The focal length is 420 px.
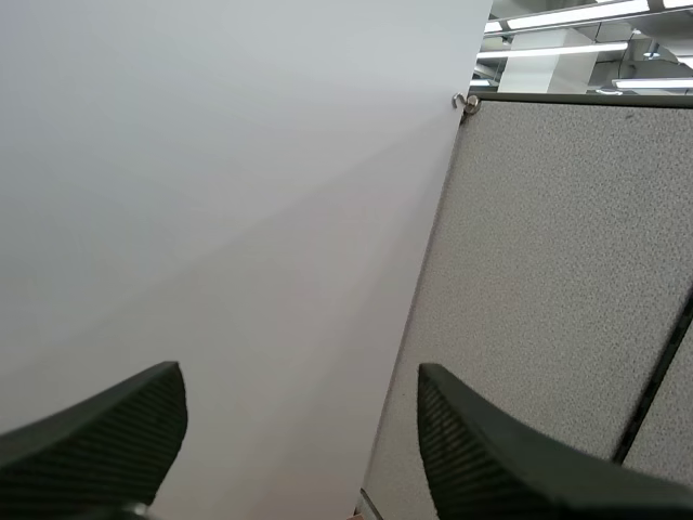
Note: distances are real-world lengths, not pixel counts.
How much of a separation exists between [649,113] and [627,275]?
5.38 inches

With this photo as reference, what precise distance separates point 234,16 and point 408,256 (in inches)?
12.97

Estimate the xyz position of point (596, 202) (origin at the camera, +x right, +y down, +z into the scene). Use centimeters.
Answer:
(22.7, -5.7, 38.2)

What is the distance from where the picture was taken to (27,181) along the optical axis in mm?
323

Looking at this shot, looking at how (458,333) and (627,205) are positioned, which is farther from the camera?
(458,333)

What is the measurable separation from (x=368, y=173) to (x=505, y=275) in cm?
19.0

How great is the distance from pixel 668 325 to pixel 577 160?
165 millimetres

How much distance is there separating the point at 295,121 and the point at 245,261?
15.0 centimetres

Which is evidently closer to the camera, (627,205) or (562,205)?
(627,205)

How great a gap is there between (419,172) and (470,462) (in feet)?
1.519

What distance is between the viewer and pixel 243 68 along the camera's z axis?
372mm

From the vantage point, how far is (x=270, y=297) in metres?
0.467

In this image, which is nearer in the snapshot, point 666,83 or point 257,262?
point 257,262

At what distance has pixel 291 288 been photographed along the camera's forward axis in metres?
0.477

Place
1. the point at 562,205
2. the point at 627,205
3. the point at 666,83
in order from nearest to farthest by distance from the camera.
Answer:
the point at 627,205, the point at 562,205, the point at 666,83

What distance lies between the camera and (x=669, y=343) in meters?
0.334

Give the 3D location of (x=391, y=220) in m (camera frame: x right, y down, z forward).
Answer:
(0.052, -0.054, 0.515)

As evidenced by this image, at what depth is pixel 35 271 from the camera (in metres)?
0.346

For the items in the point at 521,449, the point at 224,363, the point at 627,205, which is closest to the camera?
the point at 521,449

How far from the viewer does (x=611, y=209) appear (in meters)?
0.371

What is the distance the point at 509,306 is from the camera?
1.508 ft

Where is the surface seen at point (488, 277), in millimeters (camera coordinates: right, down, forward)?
(161, 16, 482)

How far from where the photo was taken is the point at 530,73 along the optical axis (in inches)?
160.65
